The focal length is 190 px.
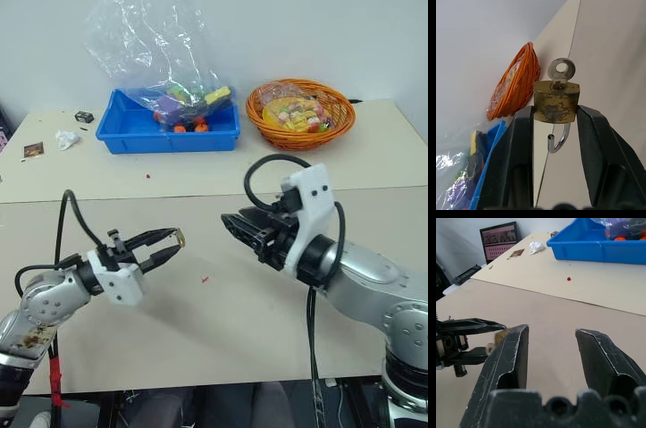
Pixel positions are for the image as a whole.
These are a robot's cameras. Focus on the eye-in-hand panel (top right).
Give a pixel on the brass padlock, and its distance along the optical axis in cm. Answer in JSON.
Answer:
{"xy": [557, 101], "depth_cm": 9.8}

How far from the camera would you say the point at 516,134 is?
71 mm

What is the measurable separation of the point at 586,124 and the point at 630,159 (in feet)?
0.09

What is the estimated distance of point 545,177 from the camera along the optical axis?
0.29 m

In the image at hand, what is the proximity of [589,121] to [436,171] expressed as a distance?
1.593 feet

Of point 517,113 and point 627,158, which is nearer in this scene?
point 627,158

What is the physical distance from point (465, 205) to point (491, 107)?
28.7 centimetres

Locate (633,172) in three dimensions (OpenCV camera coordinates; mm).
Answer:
(30, 22, 61)

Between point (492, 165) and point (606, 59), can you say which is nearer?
point (492, 165)

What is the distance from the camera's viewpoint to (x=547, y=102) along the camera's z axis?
0.10 metres

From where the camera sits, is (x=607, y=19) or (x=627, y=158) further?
(x=607, y=19)

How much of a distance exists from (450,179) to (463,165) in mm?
41

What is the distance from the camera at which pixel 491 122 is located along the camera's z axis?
629 millimetres

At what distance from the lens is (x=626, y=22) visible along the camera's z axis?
0.910ft

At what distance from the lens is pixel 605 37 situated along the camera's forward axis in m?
0.31

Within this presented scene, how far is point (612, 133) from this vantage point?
71 millimetres

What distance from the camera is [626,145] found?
0.225 ft

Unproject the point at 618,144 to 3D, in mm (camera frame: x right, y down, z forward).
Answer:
(28, 14, 67)
